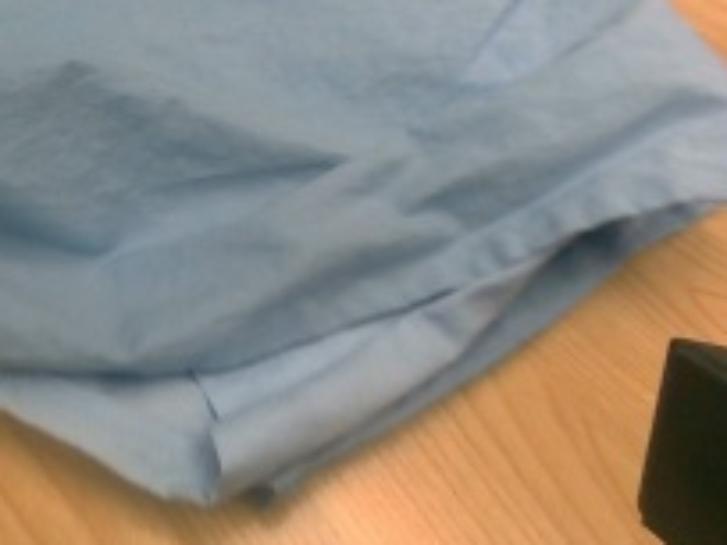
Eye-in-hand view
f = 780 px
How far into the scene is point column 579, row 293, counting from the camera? 20.3 cm
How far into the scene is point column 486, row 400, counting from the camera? 18.5 cm
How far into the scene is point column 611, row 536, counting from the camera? 17.0 cm
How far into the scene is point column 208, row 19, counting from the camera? 21.2 cm
